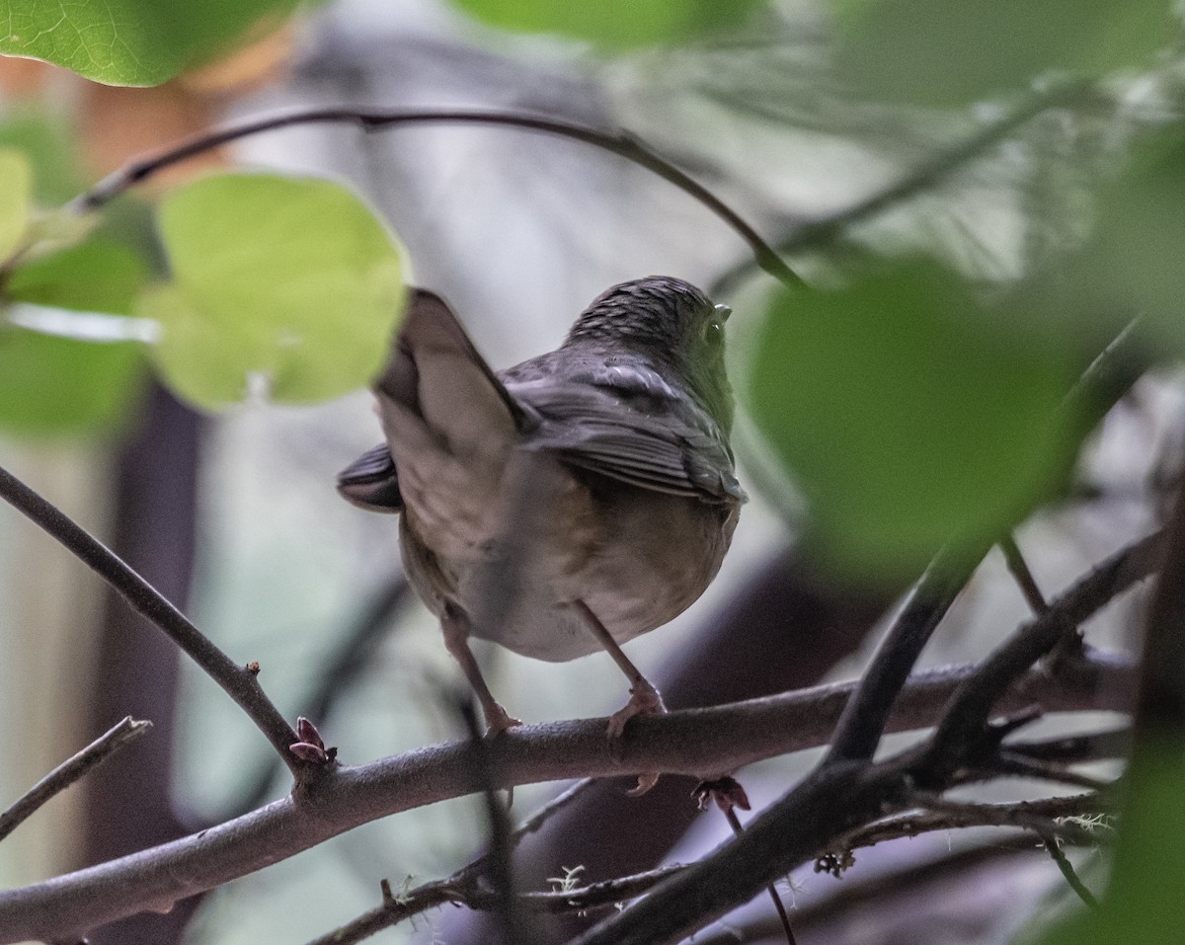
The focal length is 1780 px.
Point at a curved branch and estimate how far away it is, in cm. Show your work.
Position in the image: (494, 119)
Edges: (79, 196), (784, 262)
Size in pixels = √((784 - 79)² + (262 - 196)²) = 708 px
Physical size ≈ 10.5 cm
Depth = focal length × physical size / size in pixels = 1780 × 10.5 / 708 = 26.4 cm
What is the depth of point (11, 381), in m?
0.231
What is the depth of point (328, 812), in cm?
29.0
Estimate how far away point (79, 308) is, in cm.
23.2
